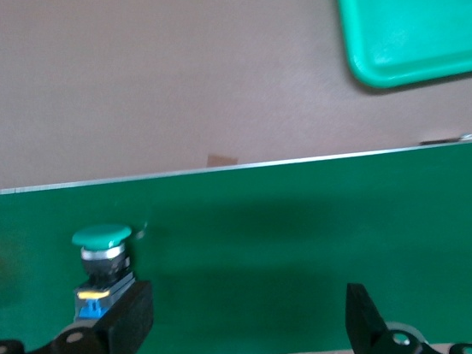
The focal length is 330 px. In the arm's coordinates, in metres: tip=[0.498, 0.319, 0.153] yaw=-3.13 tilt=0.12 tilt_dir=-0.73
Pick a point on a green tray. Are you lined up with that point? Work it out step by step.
Green tray: pixel (422, 22)
Going straight down, the gripper lands at: (268, 247)
Offset right in the picture ≈ 0.135 m
Offset up in the picture ≈ 0.187 m
Picture right, in the arm's axes = (cos(yaw), sin(yaw)) = (cos(-3.13), sin(-3.13)) = (-1.000, -0.012)
Picture up, in the arm's axes = (-sin(yaw), cos(yaw)) = (0.012, -1.000)
Move = offset right · picture right + offset up · picture up = 0.135 · (-1.000, -0.012) + 0.187 · (0.012, -1.000) = (-0.133, -0.189) m
Target = tip + move = (0.498, 0.319) + (-0.133, -0.189) = (0.365, 0.130) m
Distance to move = √((-0.133)² + (-0.189)²) = 0.231 m
Lined up (within 0.02 m)? 0.231 ≥ 0.02, so no
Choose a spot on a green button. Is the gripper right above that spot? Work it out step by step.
Green button: pixel (99, 238)
Going straight down, the gripper lands at: (268, 247)
Offset right in the picture ≈ -0.118 m
Offset up in the picture ≈ 0.010 m
Picture right, in the arm's axes = (cos(yaw), sin(yaw)) = (cos(-3.13), sin(-3.13)) = (-1.000, -0.012)
Picture up, in the arm's axes = (-sin(yaw), cos(yaw)) = (0.012, -1.000)
Move = offset right · picture right + offset up · picture up = -0.118 · (-1.000, -0.012) + 0.010 · (0.012, -1.000) = (0.118, -0.009) m
Target = tip + move = (0.498, 0.319) + (0.118, -0.009) = (0.616, 0.310) m
Distance to move = √(0.118² + (-0.009)²) = 0.118 m
Lined up (within 0.02 m)? 0.118 ≥ 0.02, so no
